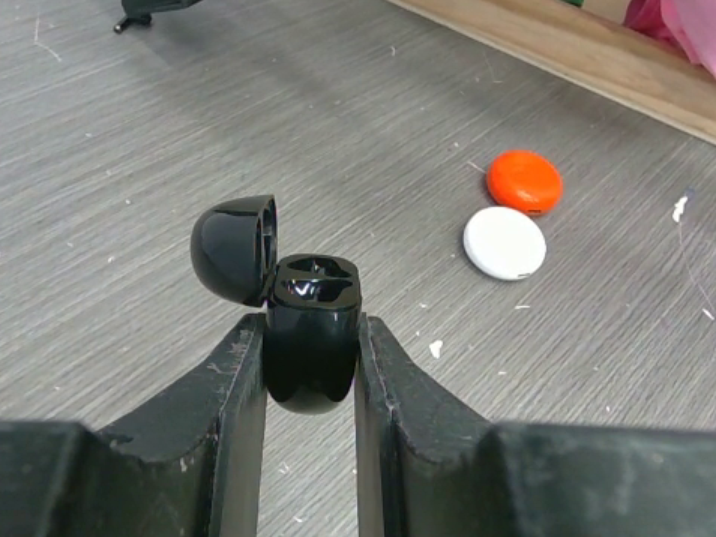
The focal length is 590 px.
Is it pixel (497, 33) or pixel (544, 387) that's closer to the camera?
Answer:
Pixel (544, 387).
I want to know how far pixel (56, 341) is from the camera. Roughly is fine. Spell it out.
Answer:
Twenty-eight centimetres.
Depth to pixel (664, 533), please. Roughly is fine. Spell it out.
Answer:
Three centimetres.
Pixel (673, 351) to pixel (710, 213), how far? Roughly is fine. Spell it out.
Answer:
Fourteen centimetres.
